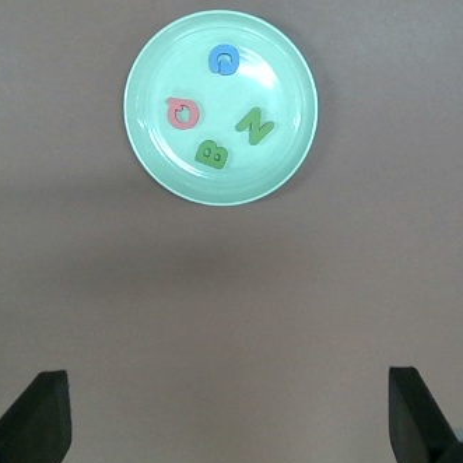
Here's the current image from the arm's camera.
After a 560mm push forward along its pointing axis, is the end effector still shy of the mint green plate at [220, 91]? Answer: No.
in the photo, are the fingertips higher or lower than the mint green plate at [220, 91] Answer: Lower.
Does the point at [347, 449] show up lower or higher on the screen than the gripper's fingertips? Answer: Lower.
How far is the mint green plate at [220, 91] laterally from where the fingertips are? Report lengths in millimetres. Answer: 32 to the left
